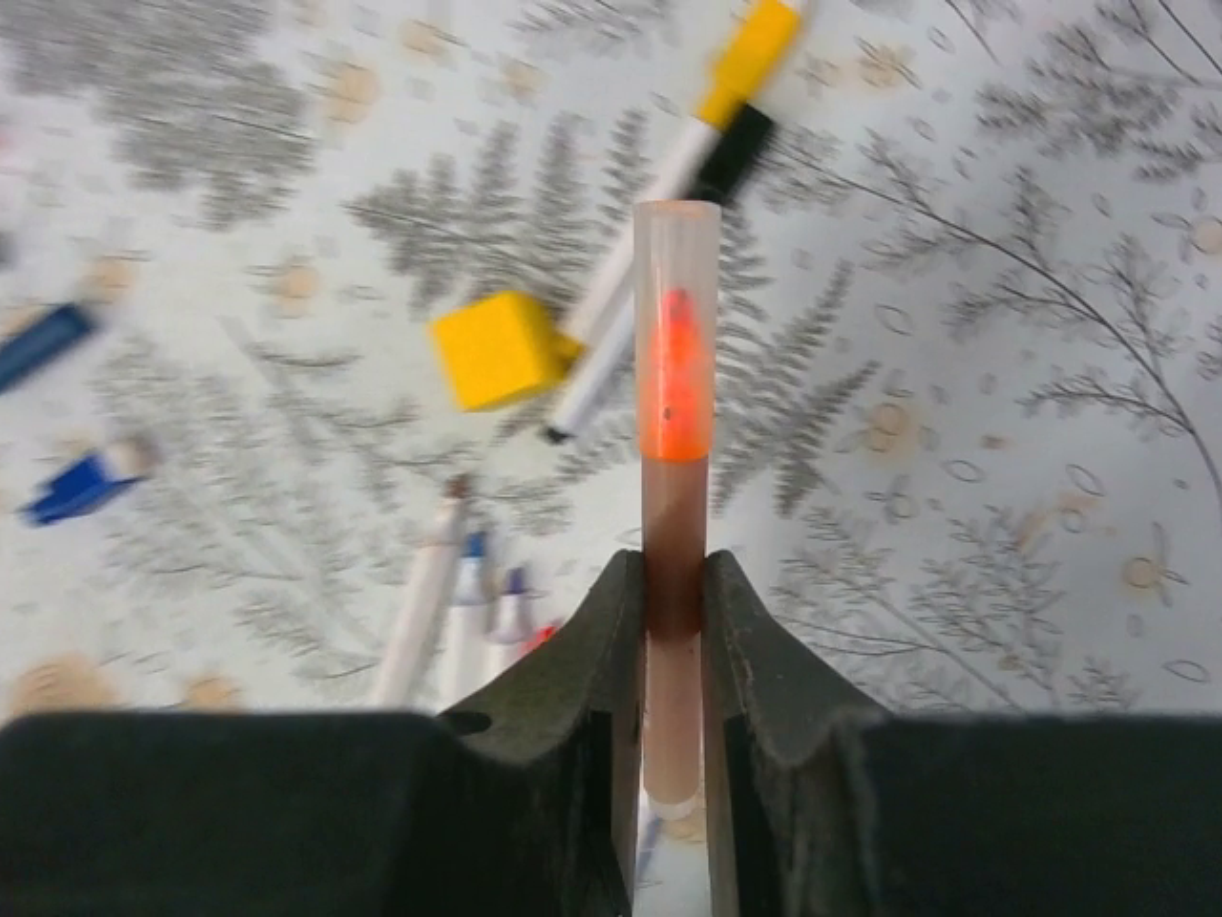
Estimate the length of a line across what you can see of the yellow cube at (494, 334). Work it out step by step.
True span: about 2.7 cm
Edges: (482, 300), (516, 397)
Span in pixels = sqrt((516 - 482)^2 + (397 - 300)^2) = 103 px
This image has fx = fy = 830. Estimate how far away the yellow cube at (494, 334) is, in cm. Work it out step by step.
Depth = focal length * true span / span in pixels = 830 * 2.7 / 103 = 21.8 cm
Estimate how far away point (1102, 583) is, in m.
0.22
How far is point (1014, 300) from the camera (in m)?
0.22
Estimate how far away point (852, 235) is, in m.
0.22
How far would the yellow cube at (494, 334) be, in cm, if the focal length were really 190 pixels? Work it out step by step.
Depth = focal length * true span / span in pixels = 190 * 2.7 / 103 = 5.0 cm
